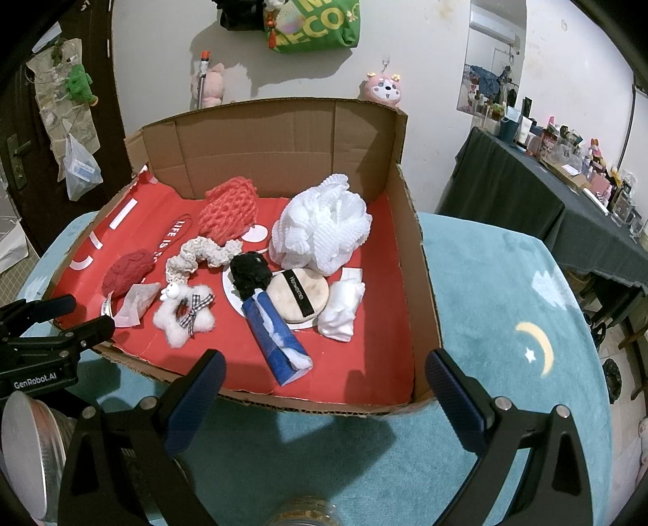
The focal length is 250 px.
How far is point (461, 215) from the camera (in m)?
0.960
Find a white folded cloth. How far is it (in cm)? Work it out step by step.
Location: (342, 310)
Opposite edges: (328, 299), (358, 307)
Span in the image = sqrt((358 - 328)**2 + (307 - 299)**2) = 31 px
Physical span ~ 2.4 cm
Depth = focal length * physical span / span in the image = 250 * 2.4 / 31 = 19.4 cm
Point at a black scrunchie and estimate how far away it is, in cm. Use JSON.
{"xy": [249, 273], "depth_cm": 19.6}
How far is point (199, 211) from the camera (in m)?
0.308
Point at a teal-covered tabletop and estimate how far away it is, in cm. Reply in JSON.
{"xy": [506, 291], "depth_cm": 23.2}
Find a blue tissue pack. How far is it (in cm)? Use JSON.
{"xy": [278, 344], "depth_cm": 16.8}
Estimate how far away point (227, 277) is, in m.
0.227
